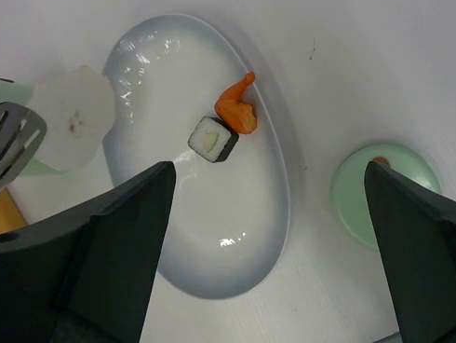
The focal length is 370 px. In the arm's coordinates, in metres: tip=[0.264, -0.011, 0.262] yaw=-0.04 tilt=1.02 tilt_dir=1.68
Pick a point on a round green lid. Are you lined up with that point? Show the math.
Round green lid: at (348, 196)
Going straight down, the gripper lands at: (326, 170)
Error right in the picture ≈ 0.023 m
Error up in the picture ≈ -0.025 m
Picture right, in the arm's axes = (cos(yaw), sin(yaw)) = (cos(-0.04), sin(-0.04)) = (0.999, -0.040)
Picture up, in the arm's axes = (-sin(yaw), cos(yaw)) = (0.040, 0.999)
Move = error right · picture right + error up · picture up = 0.023 · (0.999, -0.040) + (-0.025) · (0.040, 0.999) = (0.022, -0.026) m
New position = tip + move = (0.264, -0.011) + (0.022, -0.026) = (0.286, -0.037) m
Length of the move = √(0.022² + (-0.026)²) = 0.034 m
Lined up (within 0.02 m)? 0.034 ≥ 0.02, so no
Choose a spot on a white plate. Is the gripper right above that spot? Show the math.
White plate: at (170, 67)
Going straight down, the gripper lands at: (326, 170)
Error right in the picture ≈ -0.176 m
Error up in the picture ≈ 0.120 m
Picture right, in the arm's axes = (cos(yaw), sin(yaw)) = (cos(-0.04), sin(-0.04)) = (0.999, -0.040)
Picture up, in the arm's axes = (-sin(yaw), cos(yaw)) = (0.040, 0.999)
Move = error right · picture right + error up · picture up = -0.176 · (0.999, -0.040) + 0.120 · (0.040, 0.999) = (-0.171, 0.127) m
New position = tip + move = (0.264, -0.011) + (-0.171, 0.127) = (0.093, 0.116) m
Length of the move = √((-0.171)² + 0.127²) = 0.213 m
Lined up (within 0.02 m)? 0.213 ≥ 0.02, so no
